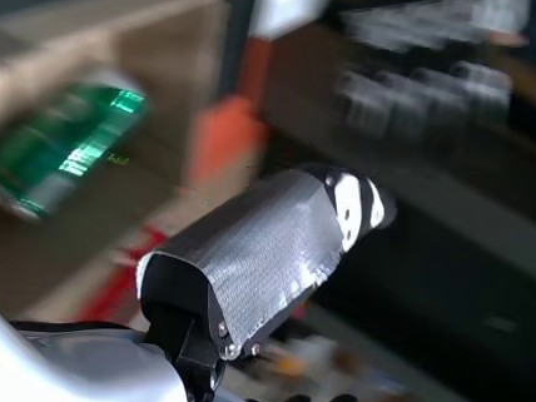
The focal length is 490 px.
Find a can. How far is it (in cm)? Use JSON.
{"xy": [45, 158], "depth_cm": 33.6}
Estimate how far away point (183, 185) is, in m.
0.45
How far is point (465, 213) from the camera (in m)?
2.27
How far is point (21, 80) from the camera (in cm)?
34.4
